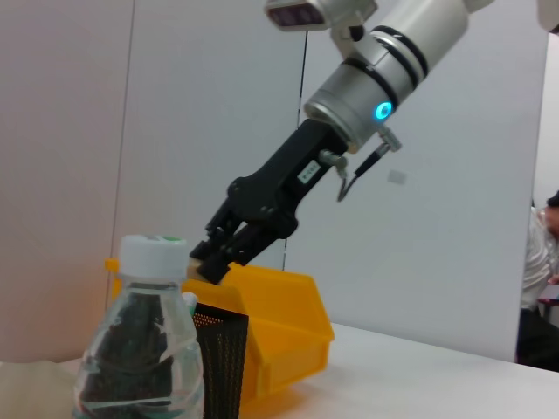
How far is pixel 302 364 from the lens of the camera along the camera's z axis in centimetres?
53.2

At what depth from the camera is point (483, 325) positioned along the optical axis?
83.4 centimetres

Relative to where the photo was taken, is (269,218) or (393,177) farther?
(393,177)

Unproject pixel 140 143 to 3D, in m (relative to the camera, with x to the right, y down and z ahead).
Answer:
(-0.172, -0.088, 0.687)

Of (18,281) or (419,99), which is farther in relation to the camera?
(419,99)

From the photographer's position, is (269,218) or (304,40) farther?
(304,40)

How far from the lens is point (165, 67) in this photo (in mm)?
714

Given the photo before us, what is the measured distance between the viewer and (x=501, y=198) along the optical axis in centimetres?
82.6

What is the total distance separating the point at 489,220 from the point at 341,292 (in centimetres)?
27.7

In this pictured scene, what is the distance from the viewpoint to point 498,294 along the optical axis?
2.709ft

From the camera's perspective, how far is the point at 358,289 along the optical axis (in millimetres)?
933

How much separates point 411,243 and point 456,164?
14.6cm

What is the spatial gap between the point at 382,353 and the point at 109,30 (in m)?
0.56

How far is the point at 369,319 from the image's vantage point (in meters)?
0.92

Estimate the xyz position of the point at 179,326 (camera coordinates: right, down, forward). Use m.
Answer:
(-0.044, 0.053, 0.246)

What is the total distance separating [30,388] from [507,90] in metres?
0.76

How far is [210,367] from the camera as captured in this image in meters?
0.38

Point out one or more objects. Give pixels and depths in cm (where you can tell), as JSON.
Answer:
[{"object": "yellow bin", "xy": [280, 323], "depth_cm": 60.9}, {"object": "bottle", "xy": [144, 348], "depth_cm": 23.5}, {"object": "black mesh pen holder", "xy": [223, 348]}]
